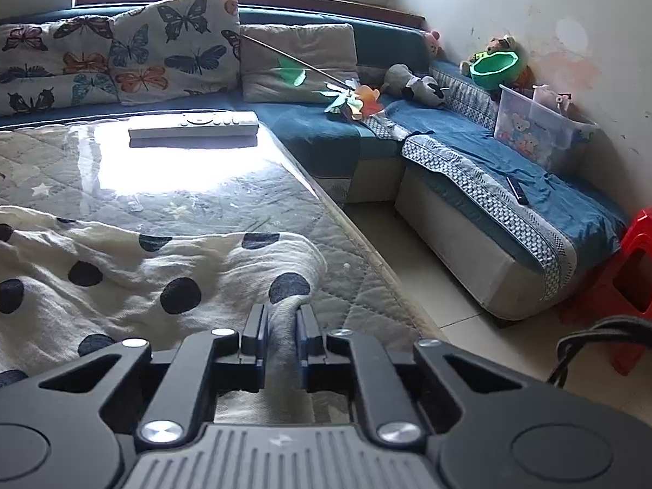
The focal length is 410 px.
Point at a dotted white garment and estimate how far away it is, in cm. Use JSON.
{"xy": [55, 290], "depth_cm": 18.7}
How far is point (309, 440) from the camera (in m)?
0.054
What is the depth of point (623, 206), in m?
1.218
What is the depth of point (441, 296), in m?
1.283
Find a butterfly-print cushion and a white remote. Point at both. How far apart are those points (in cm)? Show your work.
Butterfly-print cushion: pixel (178, 47), depth ~ 155.5 cm
White remote: pixel (227, 123), depth ~ 46.0 cm
Difference across the image ~ 70.4 cm
Depth difference = 155.5 - 46.0 = 109.5 cm
Total distance = sqrt(difference across the image**2 + depth difference**2) = sqrt(70.4**2 + 109.5**2) = 130.2 cm
